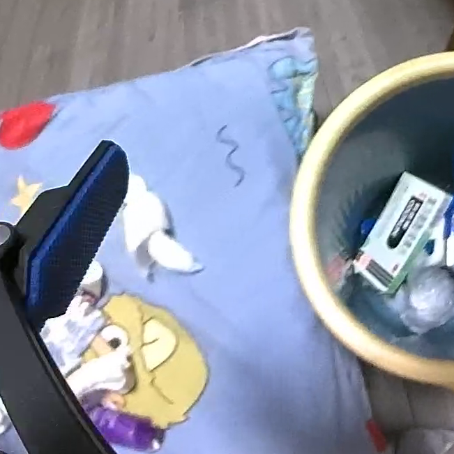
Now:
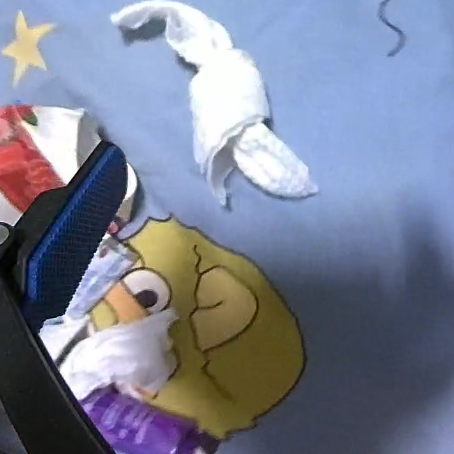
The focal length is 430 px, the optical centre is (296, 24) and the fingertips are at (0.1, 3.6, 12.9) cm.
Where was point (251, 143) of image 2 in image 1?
[157, 242]
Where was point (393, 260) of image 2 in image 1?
[248, 308]
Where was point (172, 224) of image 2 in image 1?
[125, 296]
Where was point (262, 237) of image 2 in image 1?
[173, 297]
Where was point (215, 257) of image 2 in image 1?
[150, 312]
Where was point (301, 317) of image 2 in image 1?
[202, 344]
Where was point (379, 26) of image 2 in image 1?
[227, 168]
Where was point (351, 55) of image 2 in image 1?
[214, 188]
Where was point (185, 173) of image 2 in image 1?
[125, 263]
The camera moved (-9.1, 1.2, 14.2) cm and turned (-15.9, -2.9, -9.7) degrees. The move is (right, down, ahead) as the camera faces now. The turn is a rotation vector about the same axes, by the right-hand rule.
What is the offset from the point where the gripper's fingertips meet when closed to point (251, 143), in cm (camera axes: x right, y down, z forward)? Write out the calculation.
In image 1: (157, 242)
Lens distortion: too large to triangulate
Depth by eye ≈ 17.8 cm
Right of the camera ≈ -1.9 cm
Down from the camera ≈ 5.1 cm
Offset = (right, down, depth) - fingertips = (-1.9, 5.1, 17.8) - (0.1, 3.6, 12.9) = (-2.0, 1.5, 4.9) cm
Between the fingers? no
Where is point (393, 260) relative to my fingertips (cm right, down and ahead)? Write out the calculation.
In image 1: (248, 308)
Lens distortion: too large to triangulate
Depth by eye ≈ 16.9 cm
Right of the camera ≈ 4.4 cm
Down from the camera ≈ 10.6 cm
Offset = (right, down, depth) - fingertips = (4.4, 10.6, 16.9) - (0.1, 3.6, 12.9) = (4.3, 7.0, 4.0) cm
Between the fingers? no
